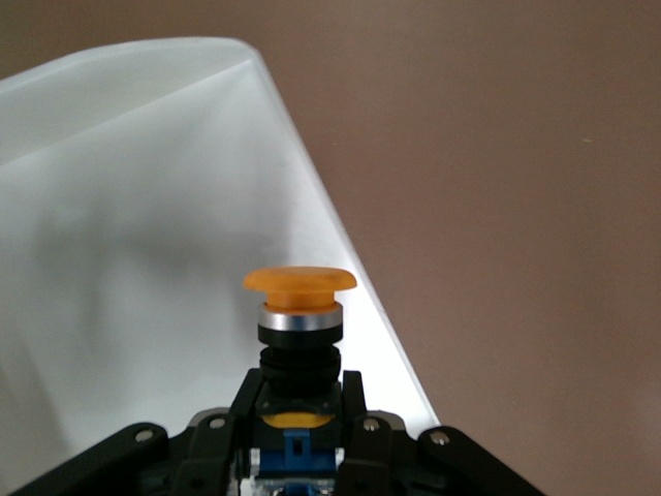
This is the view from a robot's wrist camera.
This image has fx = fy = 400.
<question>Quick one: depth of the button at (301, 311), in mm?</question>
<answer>137</answer>
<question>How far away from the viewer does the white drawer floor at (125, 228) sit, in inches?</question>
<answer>10.3</answer>
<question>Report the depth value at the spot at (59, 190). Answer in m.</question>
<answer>0.254</answer>
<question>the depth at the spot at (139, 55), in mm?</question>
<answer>233</answer>
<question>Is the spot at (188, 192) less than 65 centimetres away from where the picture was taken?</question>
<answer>Yes.</answer>
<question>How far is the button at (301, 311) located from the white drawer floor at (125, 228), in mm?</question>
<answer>179</answer>
